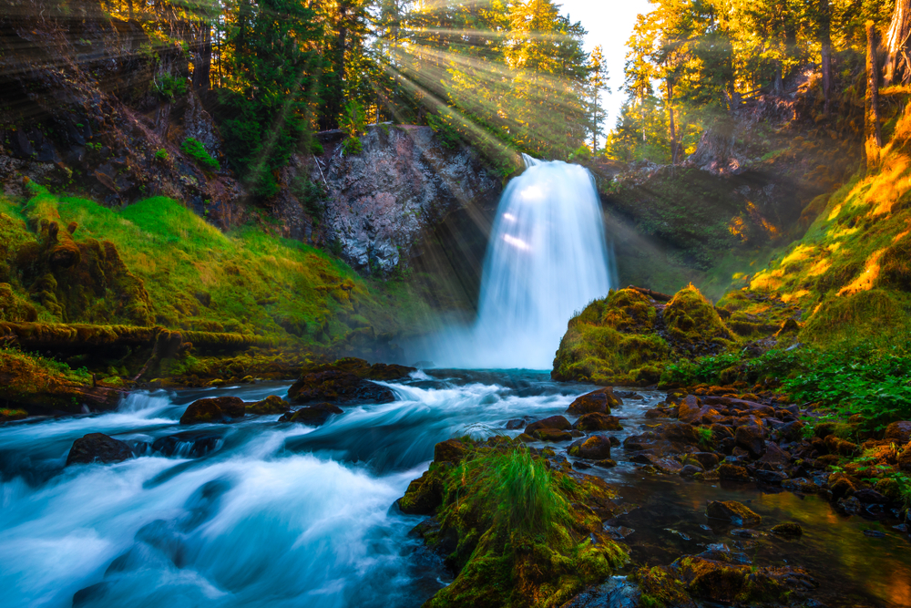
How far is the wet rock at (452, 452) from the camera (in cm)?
425.8
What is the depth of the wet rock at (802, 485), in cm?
381.4
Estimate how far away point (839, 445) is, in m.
4.109
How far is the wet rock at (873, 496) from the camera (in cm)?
338.5
